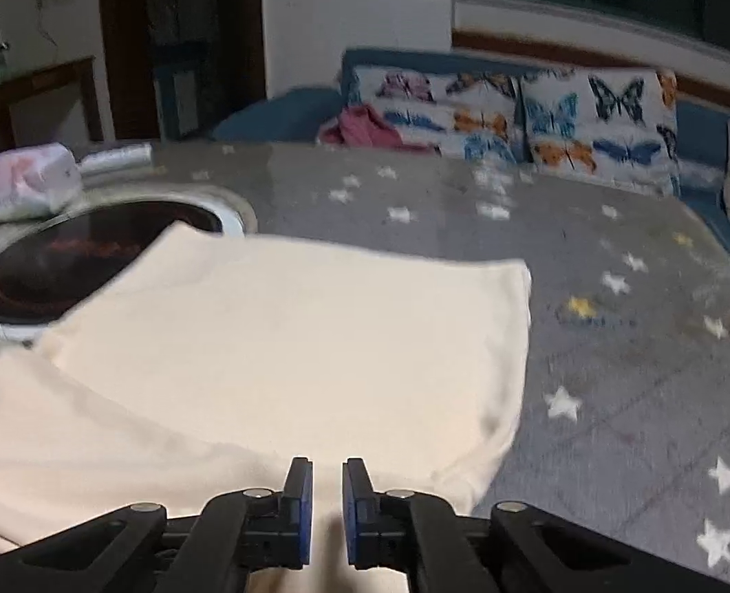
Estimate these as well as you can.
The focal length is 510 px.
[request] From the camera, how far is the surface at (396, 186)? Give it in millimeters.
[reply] About 521 mm.
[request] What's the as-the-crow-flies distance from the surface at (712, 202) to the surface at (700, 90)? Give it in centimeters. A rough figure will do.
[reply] About 63 cm.
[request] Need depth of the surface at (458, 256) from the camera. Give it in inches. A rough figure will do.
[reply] About 15 in.
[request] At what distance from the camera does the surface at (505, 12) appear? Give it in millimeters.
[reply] About 2077 mm.
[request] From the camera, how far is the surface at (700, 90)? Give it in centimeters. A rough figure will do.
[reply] About 183 cm.
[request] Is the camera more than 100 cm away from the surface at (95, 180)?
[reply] No.
